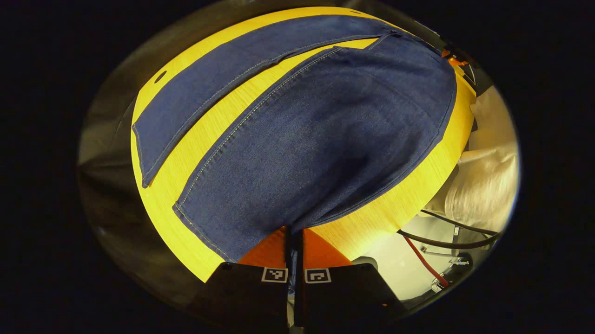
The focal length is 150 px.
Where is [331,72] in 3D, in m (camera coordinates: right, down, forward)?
(0.042, -0.135, 0.140)

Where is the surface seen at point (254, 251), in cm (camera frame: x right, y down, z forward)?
(-3.0, 6.7, 9.0)

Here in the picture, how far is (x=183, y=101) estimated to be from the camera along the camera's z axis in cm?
17.3

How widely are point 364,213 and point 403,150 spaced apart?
83mm

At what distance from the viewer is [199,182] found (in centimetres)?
15.4

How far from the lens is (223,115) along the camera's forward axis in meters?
0.161

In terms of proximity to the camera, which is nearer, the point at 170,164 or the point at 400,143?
the point at 400,143

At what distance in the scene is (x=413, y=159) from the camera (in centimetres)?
11.8

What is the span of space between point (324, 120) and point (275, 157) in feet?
0.211

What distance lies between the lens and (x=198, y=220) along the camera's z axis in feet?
0.490

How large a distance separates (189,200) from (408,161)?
0.262 metres

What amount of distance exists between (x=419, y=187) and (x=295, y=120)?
0.158 metres

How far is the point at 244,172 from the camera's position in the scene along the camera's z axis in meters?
0.146

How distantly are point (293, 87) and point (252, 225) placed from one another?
17.9 cm

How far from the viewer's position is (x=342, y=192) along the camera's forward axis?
12.9 cm

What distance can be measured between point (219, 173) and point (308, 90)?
0.144 metres

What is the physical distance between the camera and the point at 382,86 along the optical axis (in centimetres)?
12.9

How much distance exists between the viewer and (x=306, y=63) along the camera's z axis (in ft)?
0.474

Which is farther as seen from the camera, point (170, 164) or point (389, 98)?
point (170, 164)

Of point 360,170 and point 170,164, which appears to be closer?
point 360,170

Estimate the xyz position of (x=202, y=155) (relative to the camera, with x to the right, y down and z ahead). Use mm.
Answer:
(-120, -22, 161)
